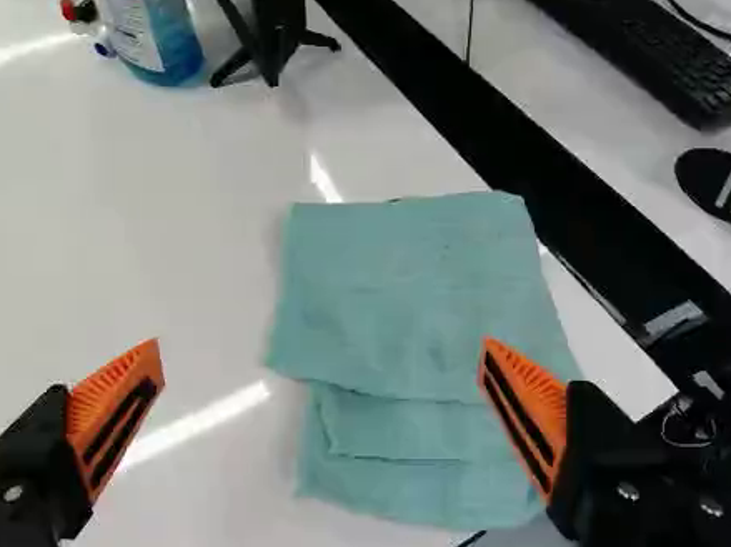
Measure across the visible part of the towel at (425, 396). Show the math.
Real span ~ 20.8 cm
Endpoints: (411, 199), (435, 525)
Span in the image = sqrt((435 - 411)**2 + (525 - 199)**2) = 327 px
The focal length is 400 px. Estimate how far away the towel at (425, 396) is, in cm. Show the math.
Depth = focal length * real span / span in the image = 400 * 20.8 / 327 = 25.4 cm
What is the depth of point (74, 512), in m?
0.118
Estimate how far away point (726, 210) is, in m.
0.330
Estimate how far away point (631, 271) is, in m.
0.337
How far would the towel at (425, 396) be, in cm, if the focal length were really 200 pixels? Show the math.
Depth = focal length * real span / span in the image = 200 * 20.8 / 327 = 12.7 cm
